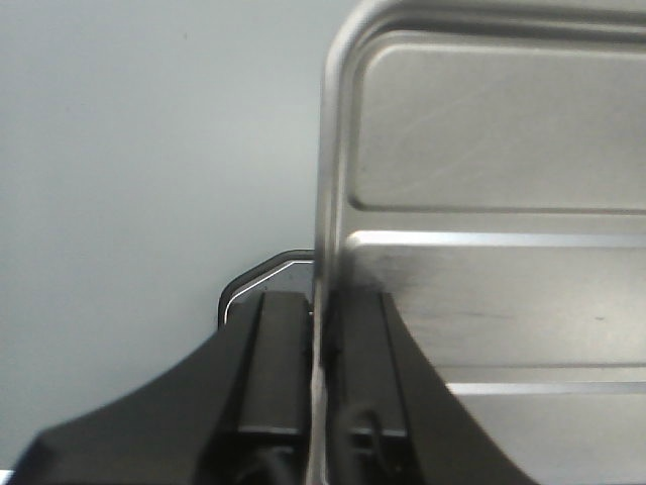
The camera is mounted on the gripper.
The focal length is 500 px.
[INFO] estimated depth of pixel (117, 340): 37 inches
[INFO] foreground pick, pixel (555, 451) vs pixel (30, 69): Pixel (555, 451)
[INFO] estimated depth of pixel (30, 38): 36 inches
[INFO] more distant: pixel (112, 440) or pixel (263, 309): Pixel (263, 309)
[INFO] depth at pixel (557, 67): 5 inches
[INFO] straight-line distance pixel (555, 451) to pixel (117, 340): 36 inches
